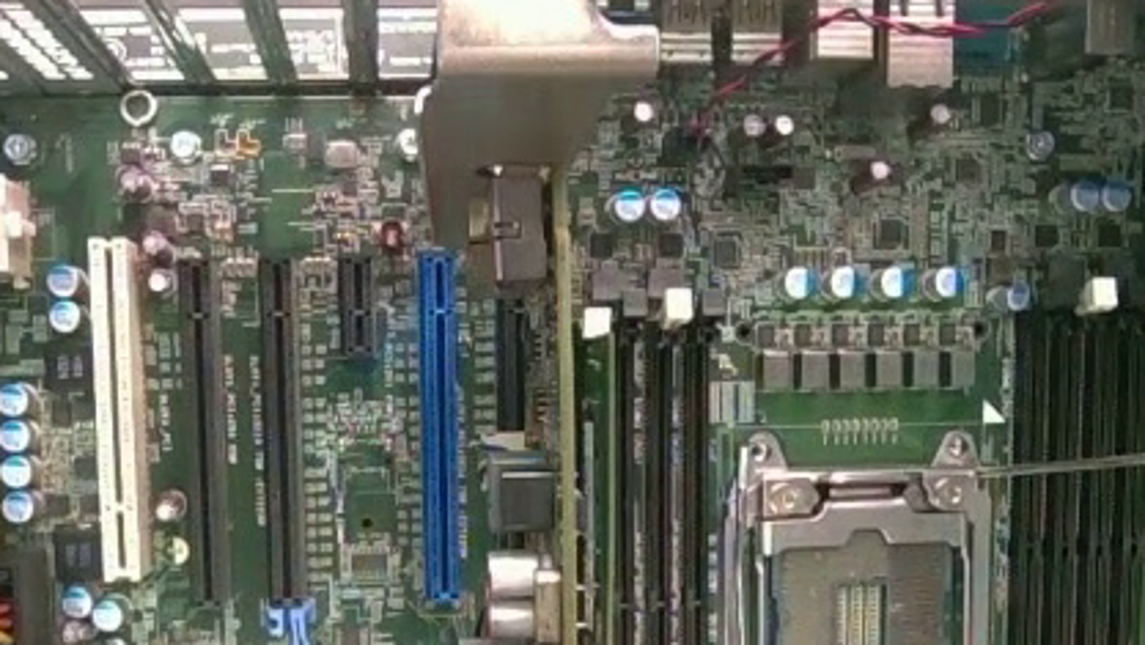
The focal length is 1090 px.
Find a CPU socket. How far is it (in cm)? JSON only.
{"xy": [852, 569], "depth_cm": 29.7}
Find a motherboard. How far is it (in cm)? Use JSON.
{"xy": [871, 303], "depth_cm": 29.2}
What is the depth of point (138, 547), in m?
0.273
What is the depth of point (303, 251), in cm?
28.2
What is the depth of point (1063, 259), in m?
0.292
